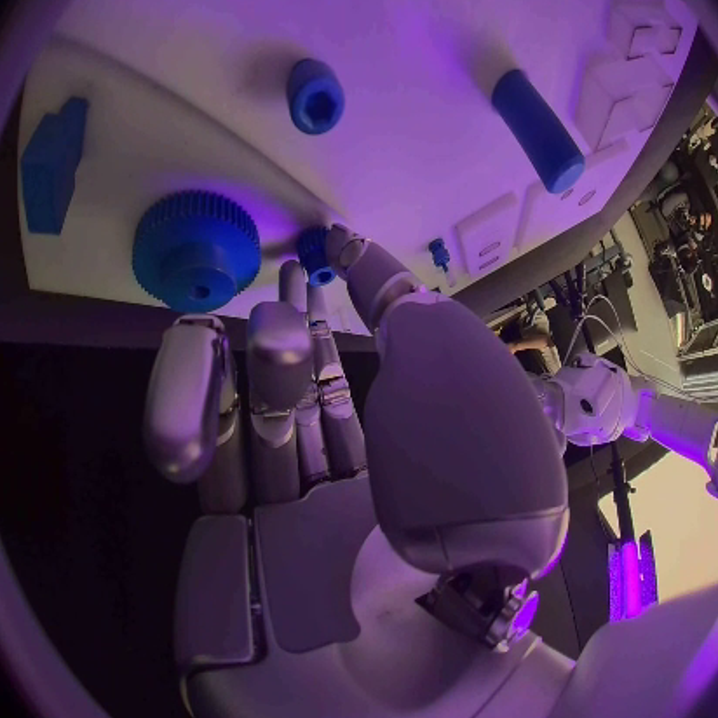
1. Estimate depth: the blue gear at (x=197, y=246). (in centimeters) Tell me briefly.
Approximately 7.8 centimetres.
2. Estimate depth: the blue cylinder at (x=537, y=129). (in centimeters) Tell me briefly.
Approximately 4.6 centimetres.
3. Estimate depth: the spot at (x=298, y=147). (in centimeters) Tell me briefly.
Approximately 6.3 centimetres.
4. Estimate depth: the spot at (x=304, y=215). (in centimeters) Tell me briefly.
Approximately 10.6 centimetres.
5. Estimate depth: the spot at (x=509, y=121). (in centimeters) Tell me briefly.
Approximately 5.4 centimetres.
